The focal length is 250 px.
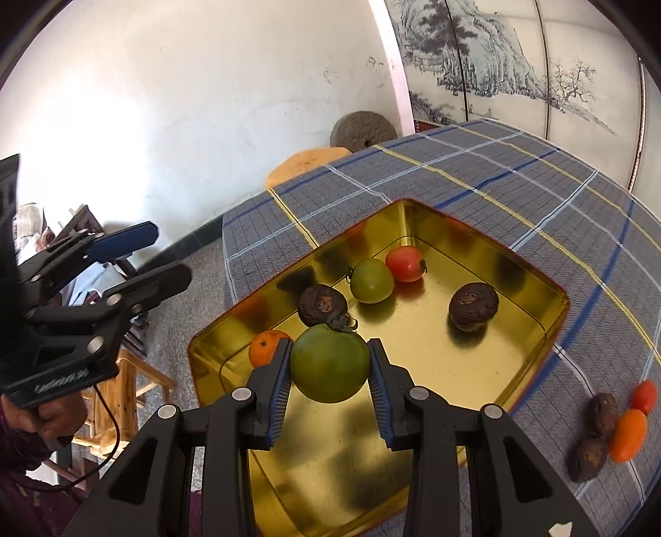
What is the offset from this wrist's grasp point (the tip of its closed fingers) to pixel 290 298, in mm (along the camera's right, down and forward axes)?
(-34, -22, 87)

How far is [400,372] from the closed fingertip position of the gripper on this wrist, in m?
0.05

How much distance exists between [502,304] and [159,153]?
164.8 centimetres

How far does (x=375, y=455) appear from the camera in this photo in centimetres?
14.3

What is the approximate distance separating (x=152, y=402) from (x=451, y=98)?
7.145 feet

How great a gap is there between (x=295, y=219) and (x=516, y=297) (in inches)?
11.38

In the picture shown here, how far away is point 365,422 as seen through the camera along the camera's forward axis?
0.16 m

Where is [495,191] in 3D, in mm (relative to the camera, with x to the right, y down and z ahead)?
(223, -121, 271)

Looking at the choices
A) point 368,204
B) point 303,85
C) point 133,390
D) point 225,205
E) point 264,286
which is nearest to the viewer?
point 264,286

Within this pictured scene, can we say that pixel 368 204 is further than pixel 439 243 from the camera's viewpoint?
Yes

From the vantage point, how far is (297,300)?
221 mm

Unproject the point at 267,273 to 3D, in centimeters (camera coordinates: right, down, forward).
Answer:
(-7.1, -0.9, 28.7)

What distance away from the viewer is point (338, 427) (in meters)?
0.16

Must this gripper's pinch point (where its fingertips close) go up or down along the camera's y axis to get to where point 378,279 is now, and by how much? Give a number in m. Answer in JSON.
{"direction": "up", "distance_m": 0.038}

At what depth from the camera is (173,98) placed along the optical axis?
93.3 centimetres

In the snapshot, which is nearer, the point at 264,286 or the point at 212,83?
the point at 264,286

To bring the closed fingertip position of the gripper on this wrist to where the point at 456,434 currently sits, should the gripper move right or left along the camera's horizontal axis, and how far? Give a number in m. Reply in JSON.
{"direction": "right", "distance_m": 0.038}

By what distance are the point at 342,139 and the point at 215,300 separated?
1248 mm

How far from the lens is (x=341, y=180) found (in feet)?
1.28

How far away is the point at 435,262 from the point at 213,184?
154.3 cm

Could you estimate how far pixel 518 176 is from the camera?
0.926 ft

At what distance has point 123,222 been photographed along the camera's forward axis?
4.011 feet

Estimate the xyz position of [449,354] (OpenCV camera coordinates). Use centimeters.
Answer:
(9.0, 5.4, 16.9)

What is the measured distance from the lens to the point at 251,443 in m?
0.06

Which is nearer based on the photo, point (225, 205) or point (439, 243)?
point (439, 243)

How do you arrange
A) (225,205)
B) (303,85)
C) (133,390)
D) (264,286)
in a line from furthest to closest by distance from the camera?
(225,205) > (303,85) > (133,390) > (264,286)

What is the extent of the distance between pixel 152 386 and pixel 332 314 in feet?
3.66
